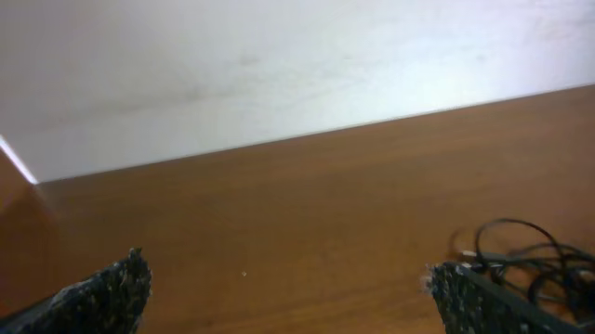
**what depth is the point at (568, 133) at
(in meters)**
I'd estimate 0.506 m.

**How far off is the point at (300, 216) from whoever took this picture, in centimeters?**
43.3 cm.

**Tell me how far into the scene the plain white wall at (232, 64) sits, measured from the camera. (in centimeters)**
56.1 cm or so.

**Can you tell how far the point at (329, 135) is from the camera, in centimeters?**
Its depth is about 62.4 cm.

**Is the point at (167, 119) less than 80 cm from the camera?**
Yep.

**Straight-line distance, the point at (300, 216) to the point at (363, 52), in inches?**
Estimated: 13.4 in.

